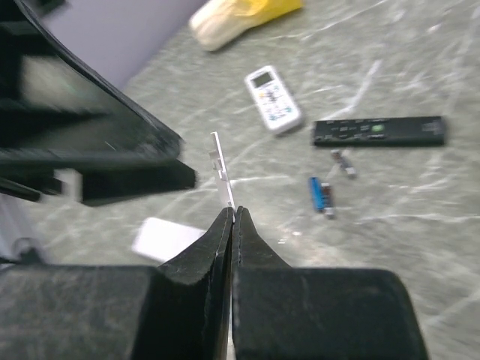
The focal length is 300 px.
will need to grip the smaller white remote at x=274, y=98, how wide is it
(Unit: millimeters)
Best guess: 51 mm.
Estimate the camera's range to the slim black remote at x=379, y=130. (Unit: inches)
Close to 14.0 in.
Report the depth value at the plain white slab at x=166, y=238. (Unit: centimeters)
Somewhere near 38.8 cm.
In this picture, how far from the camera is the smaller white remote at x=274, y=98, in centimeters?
Roughly 43.4 cm from the viewpoint.
